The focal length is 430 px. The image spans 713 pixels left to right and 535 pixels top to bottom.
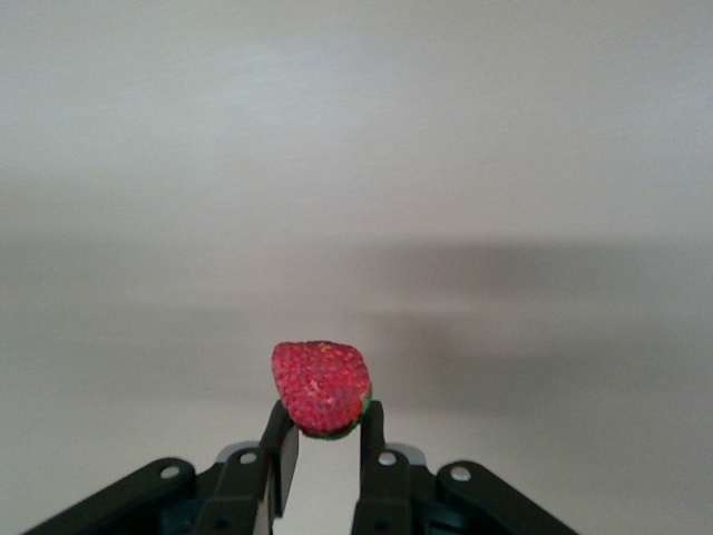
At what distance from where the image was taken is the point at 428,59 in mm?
231

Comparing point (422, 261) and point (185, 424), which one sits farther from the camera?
point (185, 424)

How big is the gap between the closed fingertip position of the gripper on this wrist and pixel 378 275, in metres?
0.11

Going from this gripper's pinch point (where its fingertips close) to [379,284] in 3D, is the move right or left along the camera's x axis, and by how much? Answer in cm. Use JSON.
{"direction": "right", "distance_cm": 2.3}

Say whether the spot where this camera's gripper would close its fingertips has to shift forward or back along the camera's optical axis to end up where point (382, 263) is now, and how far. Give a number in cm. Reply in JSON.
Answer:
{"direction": "forward", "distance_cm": 9.2}

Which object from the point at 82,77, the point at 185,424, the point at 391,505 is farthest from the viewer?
the point at 185,424

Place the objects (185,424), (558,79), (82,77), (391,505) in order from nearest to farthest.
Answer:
(391,505), (558,79), (82,77), (185,424)

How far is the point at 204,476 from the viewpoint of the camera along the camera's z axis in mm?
118

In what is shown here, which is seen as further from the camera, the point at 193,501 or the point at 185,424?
the point at 185,424

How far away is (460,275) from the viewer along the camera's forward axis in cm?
25.3

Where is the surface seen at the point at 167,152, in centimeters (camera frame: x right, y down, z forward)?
(-11.4, -6.9, 25.4)

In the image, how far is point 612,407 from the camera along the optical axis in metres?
0.26

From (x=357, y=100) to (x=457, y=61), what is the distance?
2.26 inches

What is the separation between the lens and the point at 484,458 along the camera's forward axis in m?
0.28

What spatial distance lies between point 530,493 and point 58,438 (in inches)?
12.84

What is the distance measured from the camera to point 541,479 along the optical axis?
27.4cm

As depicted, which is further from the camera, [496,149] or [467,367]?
[467,367]

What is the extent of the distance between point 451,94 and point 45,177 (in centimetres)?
25.0

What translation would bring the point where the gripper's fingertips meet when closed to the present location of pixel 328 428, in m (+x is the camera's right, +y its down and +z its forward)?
(0.001, -0.009, -0.027)

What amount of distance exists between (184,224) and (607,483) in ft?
1.02

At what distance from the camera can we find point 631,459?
26.6 centimetres

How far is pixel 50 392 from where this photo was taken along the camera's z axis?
0.29m

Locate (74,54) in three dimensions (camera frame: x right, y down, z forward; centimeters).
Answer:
(-16.6, -12.5, 24.8)

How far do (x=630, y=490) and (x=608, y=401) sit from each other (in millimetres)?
64

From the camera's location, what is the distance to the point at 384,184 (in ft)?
0.81

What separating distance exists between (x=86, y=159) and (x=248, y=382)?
17.0cm

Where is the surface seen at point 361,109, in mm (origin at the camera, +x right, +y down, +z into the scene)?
(1, -89, 239)
